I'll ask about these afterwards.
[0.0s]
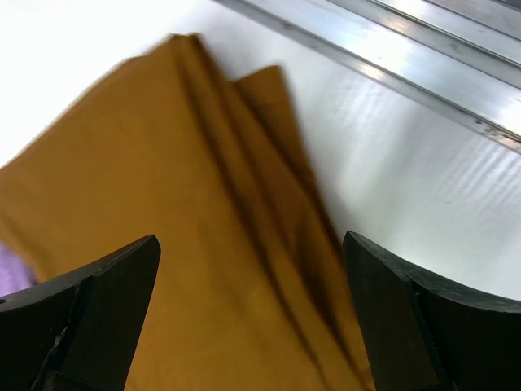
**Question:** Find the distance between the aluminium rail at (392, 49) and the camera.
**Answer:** ~17.4 centimeters

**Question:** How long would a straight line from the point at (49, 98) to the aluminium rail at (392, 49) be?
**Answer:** ~28.3 centimeters

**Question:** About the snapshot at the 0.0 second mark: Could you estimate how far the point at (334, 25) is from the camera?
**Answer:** ~18.2 centimeters

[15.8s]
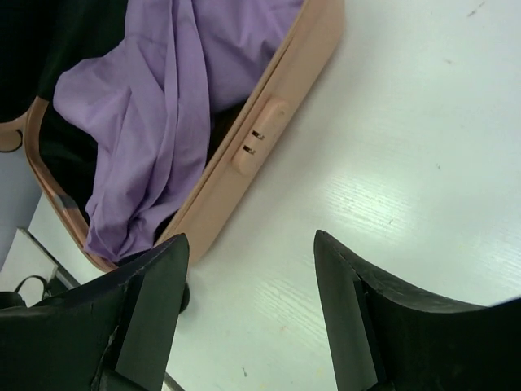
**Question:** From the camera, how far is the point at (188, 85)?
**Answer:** ~28.9 centimeters

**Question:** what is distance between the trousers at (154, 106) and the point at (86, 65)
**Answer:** ~22.0 centimeters

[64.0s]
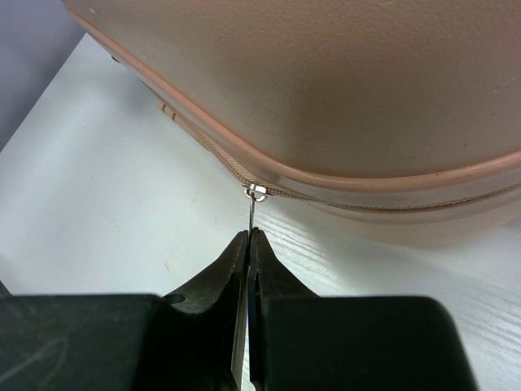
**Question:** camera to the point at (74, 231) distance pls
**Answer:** ~36.5 centimeters

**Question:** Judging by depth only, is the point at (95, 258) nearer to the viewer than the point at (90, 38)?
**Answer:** Yes

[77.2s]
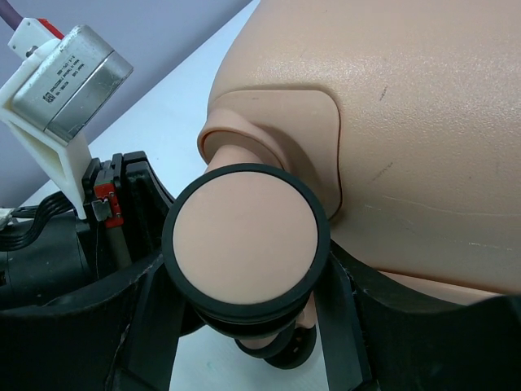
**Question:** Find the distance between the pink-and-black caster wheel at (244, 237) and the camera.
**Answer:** ~10.5 centimeters

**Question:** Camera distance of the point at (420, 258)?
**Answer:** ~14.5 centimeters

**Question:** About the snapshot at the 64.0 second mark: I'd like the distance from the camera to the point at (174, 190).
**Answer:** ~32.1 centimeters

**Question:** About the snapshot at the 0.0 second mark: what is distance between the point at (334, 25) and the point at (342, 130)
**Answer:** ~5.9 centimeters

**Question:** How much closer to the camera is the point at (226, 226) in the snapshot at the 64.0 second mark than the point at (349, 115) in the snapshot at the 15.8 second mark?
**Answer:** 7.2 centimeters

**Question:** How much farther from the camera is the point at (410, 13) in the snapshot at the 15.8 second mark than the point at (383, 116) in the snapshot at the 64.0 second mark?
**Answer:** 24.5 centimeters

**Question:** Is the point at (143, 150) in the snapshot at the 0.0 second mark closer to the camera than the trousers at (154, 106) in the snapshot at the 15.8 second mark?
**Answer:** Yes

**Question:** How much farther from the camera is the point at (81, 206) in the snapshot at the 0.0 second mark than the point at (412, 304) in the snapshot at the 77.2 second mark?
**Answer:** 18.7 centimeters

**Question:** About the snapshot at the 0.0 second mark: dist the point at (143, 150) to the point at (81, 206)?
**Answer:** ~8.1 centimeters

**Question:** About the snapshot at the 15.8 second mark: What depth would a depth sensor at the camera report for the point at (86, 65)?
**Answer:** ~43.2 centimeters

